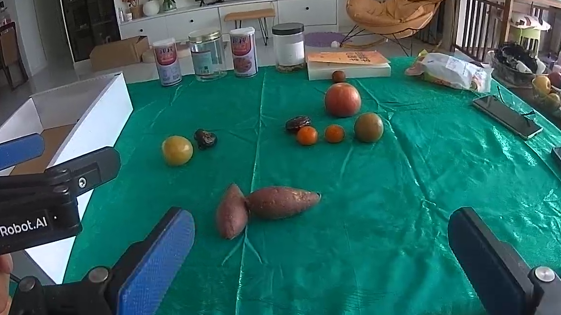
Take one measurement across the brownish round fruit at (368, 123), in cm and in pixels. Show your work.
Actual size ≈ 4.9 cm
Edge pixels: (368, 112), (368, 142)
Size in the image = 142 - 112 = 30 px
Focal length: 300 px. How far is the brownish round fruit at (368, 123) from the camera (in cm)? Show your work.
Distance = focal length · actual size / size in the image = 300 · 4.9 / 30 = 49.0 cm
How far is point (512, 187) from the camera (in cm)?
37.7
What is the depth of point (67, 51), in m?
2.621
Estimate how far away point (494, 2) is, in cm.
183.6
